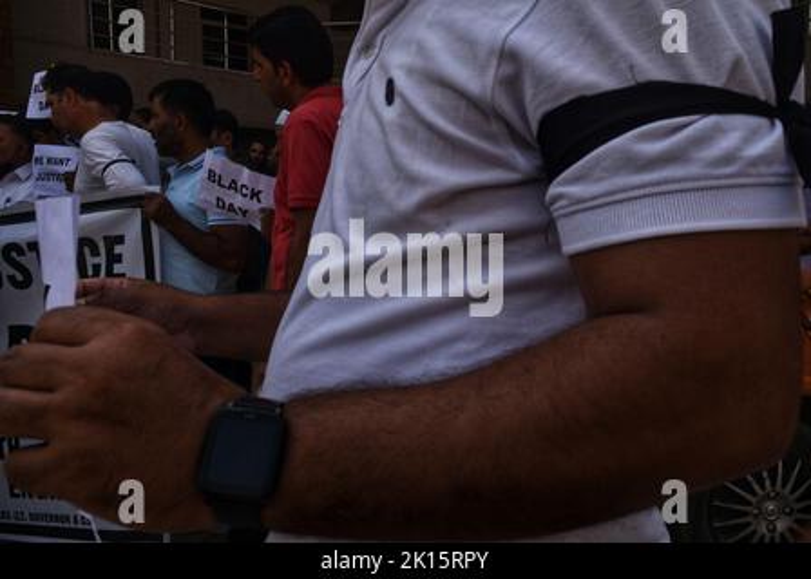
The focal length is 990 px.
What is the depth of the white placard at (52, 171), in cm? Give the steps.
Edge pixels: (53, 144), (53, 196)
Actual size ≈ 24.9 cm
Size in pixels = 196 - 144 = 52 px
Distance from the camera = focal length * actual size / size in pixels = 990 * 24.9 / 52 = 474.1 cm
